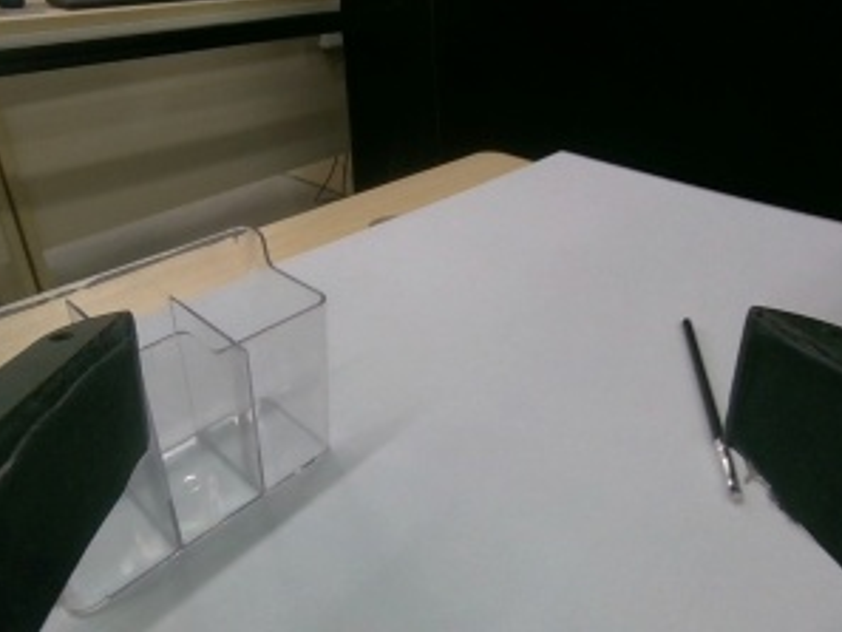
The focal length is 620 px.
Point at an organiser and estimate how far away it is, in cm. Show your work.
Pixel: (270, 437)
Edge pixels: (110, 272), (226, 521)
Size in pixels = sqrt((226 - 110)^2 + (521 - 272)^2) = 275 px
Physical size: about 11.4 cm
Distance from the camera = focal length * physical size / size in pixels = 620 * 11.4 / 275 = 25.7 cm
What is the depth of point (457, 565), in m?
0.25
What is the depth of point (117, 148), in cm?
146.7
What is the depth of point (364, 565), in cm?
24.5
